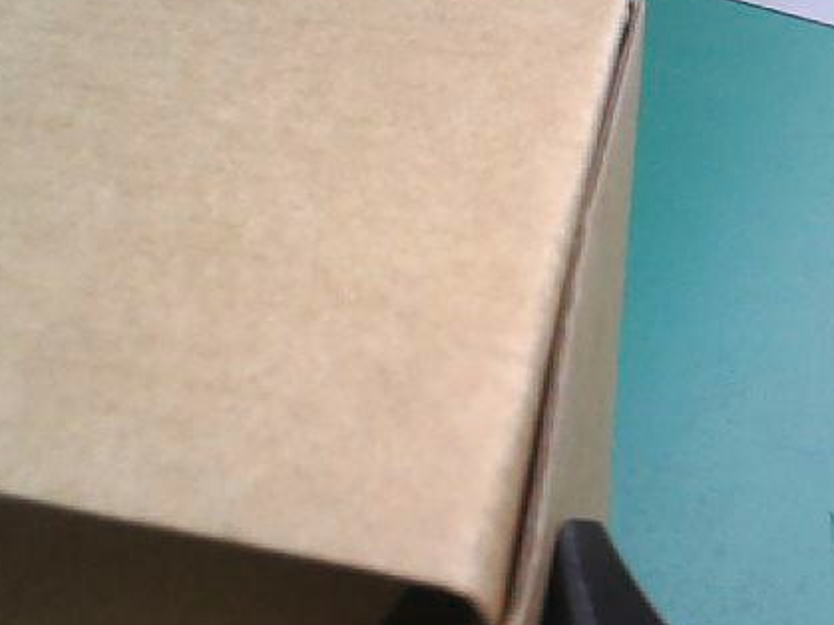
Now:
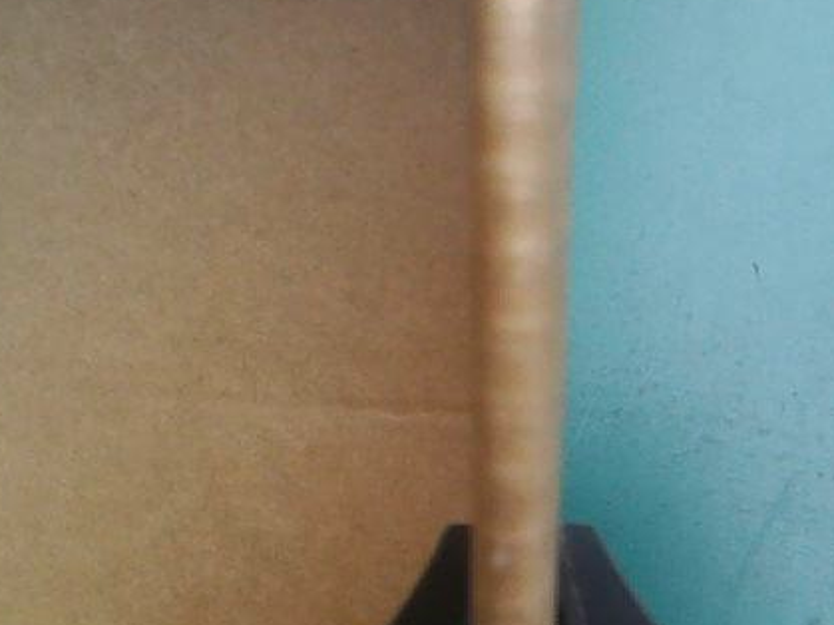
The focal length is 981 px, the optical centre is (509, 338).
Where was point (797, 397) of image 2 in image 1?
out of view
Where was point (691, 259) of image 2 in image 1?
[752, 432]
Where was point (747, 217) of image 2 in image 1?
out of view
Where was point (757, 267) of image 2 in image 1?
out of view
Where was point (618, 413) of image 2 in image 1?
hidden
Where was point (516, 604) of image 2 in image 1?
moved
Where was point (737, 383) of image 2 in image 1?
[769, 621]
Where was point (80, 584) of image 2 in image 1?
out of view
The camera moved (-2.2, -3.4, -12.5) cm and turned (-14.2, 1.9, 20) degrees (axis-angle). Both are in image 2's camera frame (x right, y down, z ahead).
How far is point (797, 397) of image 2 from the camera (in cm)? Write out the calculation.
In image 1: out of view, so can't triangulate
Depth ≈ 39.0 cm
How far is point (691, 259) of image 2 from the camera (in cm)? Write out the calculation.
In image 1: (752, 432)
Lens distortion: small
With the camera's turn undone = (752, 432) rotated by (14.2, -1.9, -20) degrees = (697, 108)
Shift in y = 108 - 259 = -151 px
Pixels from centre = 108 - 338 = -230 px
Depth = (focal length × move down - pixels from centre × move ahead) / shift = (981 × (-3.4) - (-230) × (-12.5)) / (-151) = (-3335.4 - 2875) / (-151) = -6210.4 / (-151) = 41.1 cm
